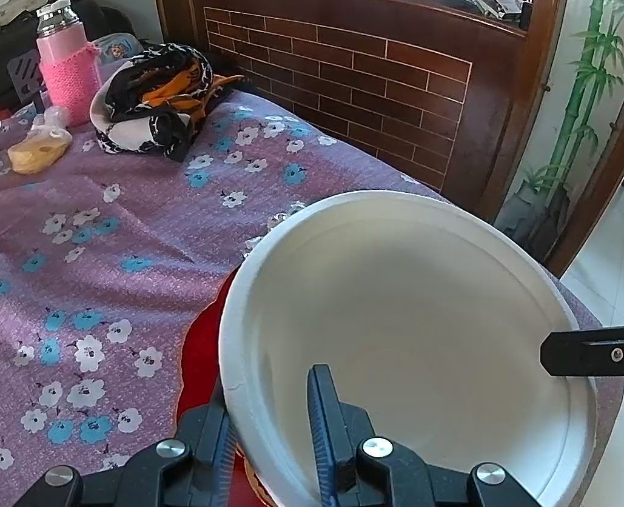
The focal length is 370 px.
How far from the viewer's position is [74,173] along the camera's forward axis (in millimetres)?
349

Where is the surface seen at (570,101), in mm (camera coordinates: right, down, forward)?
(638, -378, 695)

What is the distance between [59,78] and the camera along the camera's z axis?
37.3 centimetres

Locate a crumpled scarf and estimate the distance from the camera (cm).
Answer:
(164,101), 36.2 cm

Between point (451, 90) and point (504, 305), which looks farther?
point (451, 90)

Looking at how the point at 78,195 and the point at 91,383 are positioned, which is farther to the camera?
the point at 78,195

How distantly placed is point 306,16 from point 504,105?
54.8cm

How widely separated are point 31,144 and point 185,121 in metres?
0.223

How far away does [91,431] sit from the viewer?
183 millimetres

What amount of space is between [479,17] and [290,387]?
32.09 inches

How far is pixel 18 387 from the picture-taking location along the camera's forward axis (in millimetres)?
194

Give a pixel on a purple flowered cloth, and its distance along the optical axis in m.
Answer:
[85,247], 0.282 m

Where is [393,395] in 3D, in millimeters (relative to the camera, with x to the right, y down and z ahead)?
(37, 63, 156)

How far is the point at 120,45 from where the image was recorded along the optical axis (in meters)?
0.977

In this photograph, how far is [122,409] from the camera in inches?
7.72

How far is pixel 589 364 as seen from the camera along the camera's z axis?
115 millimetres

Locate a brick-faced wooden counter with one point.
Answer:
(339, 71)

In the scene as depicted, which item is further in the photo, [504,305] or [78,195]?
[78,195]

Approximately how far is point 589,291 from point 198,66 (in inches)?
54.36

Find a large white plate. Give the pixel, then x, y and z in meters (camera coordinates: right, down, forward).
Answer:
[406, 332], at (0.045, 0.036, 0.170)

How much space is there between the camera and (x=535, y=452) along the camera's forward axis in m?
0.115

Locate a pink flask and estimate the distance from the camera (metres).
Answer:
(67, 71), 0.372 metres
